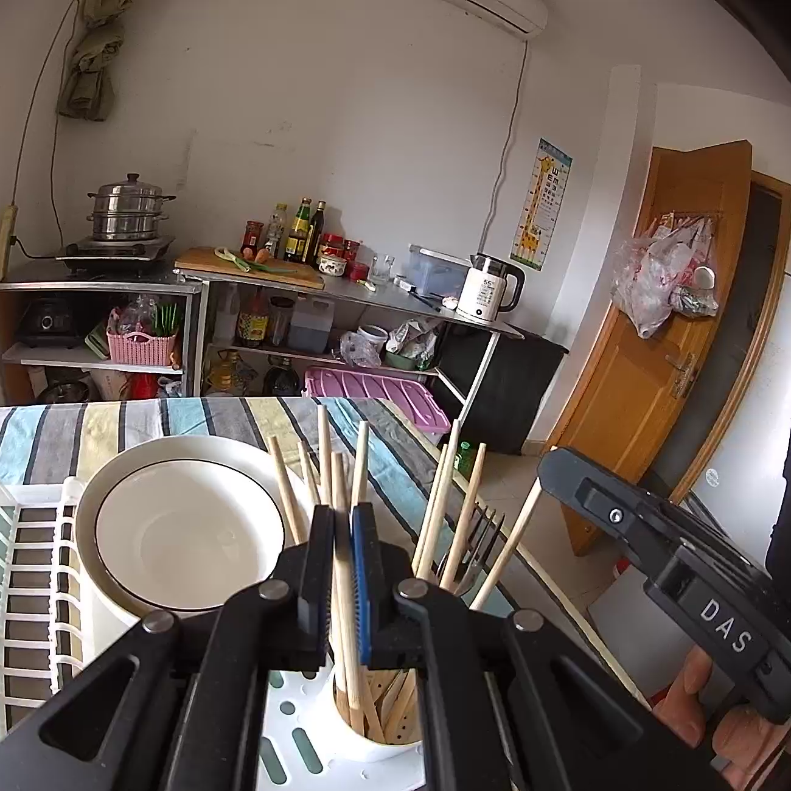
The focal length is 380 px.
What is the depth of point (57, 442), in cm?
31.2
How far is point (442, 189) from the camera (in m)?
1.335
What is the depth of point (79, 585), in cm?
19.5
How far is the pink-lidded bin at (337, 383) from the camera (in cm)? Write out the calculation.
Physical size: about 58.5 cm
Edges: (306, 370), (445, 415)
Size in the image = sqrt((445 - 306)^2 + (415 - 370)^2) = 146 px
Depth = focal length * physical size / size in the image = 380 * 58.5 / 146 = 152.3 cm
